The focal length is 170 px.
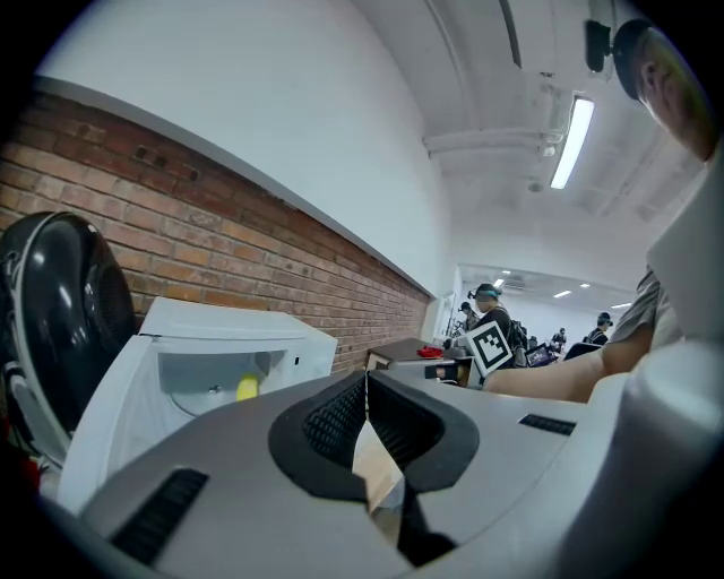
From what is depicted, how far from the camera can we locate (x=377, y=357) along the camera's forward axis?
1258 mm

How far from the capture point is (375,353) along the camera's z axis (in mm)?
1276

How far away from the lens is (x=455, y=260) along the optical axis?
8.847 feet

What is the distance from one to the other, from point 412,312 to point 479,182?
2043 millimetres

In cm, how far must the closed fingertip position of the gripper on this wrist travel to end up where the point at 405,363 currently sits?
13.8

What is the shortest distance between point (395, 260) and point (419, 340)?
1.429m

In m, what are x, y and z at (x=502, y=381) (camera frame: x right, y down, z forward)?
(0.231, 0.154, 0.216)

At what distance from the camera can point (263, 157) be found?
0.369m

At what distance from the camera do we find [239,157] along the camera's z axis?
32.0 centimetres

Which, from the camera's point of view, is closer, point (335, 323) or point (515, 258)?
point (335, 323)

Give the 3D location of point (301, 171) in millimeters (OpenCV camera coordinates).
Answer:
(-203, -388, 480)

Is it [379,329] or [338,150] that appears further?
[379,329]

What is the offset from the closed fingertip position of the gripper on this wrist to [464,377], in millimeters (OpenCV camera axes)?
(139, 75, 102)

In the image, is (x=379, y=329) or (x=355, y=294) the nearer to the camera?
(x=355, y=294)

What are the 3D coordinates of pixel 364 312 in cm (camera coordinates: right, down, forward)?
(1.0, 16.6, 117.9)

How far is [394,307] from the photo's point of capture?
158.1cm

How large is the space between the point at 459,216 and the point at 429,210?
159.5 cm

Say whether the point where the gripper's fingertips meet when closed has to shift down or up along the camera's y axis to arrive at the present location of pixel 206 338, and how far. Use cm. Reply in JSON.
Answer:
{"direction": "down", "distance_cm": 3.1}

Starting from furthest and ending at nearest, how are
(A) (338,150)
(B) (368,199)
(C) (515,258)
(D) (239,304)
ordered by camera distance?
1. (C) (515,258)
2. (B) (368,199)
3. (A) (338,150)
4. (D) (239,304)

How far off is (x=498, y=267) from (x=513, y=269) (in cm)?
24.2

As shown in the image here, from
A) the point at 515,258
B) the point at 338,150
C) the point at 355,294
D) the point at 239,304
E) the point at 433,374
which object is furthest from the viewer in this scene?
the point at 515,258

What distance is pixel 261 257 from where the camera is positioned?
56.0 centimetres

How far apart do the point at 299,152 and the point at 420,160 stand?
1.304 meters

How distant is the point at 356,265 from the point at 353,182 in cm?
46.6

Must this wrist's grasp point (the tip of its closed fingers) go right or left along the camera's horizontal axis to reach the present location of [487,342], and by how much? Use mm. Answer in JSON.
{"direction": "right", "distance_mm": 179}

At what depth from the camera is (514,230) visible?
7.094 feet

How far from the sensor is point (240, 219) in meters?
0.469
